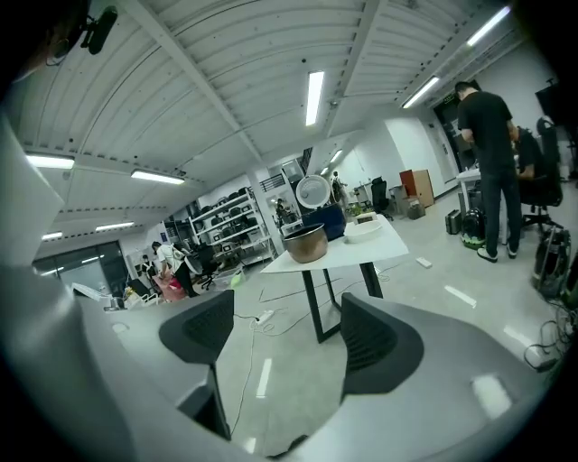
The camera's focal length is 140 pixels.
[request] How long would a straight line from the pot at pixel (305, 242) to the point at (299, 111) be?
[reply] 2.96 m
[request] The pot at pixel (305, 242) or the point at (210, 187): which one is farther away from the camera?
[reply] The point at (210, 187)
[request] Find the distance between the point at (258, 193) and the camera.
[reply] 3.81 m
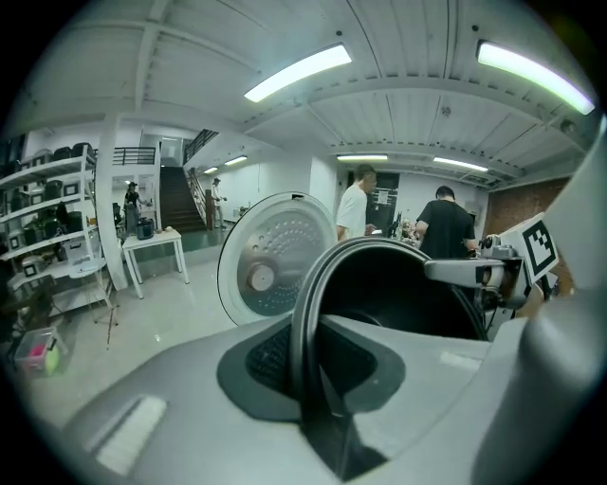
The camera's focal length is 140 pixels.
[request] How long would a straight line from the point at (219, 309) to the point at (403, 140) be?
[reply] 4.47 m
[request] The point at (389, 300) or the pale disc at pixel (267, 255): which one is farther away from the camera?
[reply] The pale disc at pixel (267, 255)
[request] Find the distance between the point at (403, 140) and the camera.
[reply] 2.34 m
